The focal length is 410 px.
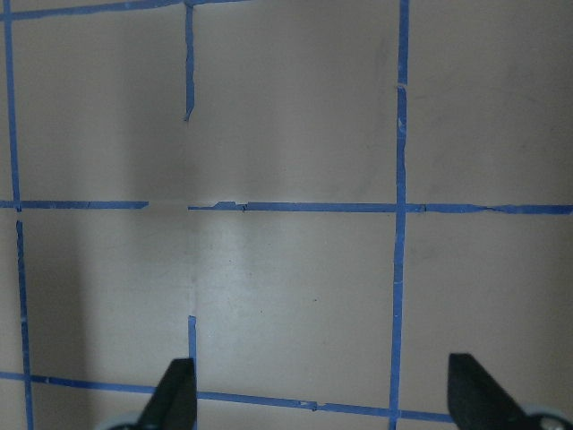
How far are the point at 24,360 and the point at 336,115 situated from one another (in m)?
0.527

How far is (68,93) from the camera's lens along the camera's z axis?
516mm

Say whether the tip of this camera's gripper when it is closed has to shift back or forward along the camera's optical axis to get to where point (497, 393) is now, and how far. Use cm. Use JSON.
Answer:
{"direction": "back", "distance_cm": 4.3}

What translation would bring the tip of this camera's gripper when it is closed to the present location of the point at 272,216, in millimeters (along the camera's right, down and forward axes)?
(-33, -55, 328)

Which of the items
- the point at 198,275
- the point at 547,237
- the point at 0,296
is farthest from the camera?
the point at 0,296

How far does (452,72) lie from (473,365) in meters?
0.383

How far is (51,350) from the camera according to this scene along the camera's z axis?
1.813 feet

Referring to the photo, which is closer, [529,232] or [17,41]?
[529,232]

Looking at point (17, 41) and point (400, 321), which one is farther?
point (17, 41)

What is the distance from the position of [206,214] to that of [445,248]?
27.9 cm

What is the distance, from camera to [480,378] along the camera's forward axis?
4.93 inches

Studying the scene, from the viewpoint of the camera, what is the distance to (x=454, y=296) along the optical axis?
46.2 cm

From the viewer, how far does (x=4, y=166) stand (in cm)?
54.0

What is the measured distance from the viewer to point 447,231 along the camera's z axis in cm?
45.7

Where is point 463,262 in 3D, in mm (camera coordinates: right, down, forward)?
(190, 55, 457)

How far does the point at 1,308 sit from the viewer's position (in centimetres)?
56.0

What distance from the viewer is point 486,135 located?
441 millimetres

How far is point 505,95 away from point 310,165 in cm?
21.9

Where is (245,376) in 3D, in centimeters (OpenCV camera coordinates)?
(-5.7, 20.3, 51.1)

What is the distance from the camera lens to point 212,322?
51.2 cm

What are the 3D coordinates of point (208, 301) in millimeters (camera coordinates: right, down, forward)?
(-103, 110, 510)

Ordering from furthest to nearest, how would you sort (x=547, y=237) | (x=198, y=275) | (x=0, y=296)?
(x=0, y=296) → (x=198, y=275) → (x=547, y=237)

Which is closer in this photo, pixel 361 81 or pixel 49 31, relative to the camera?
pixel 361 81

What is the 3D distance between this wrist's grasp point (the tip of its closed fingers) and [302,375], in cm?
36.6

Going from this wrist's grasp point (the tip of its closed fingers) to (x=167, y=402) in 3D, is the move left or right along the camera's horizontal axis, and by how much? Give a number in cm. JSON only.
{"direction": "left", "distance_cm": 4.5}

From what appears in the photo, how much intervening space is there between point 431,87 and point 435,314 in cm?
25.2

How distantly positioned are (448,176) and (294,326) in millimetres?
247
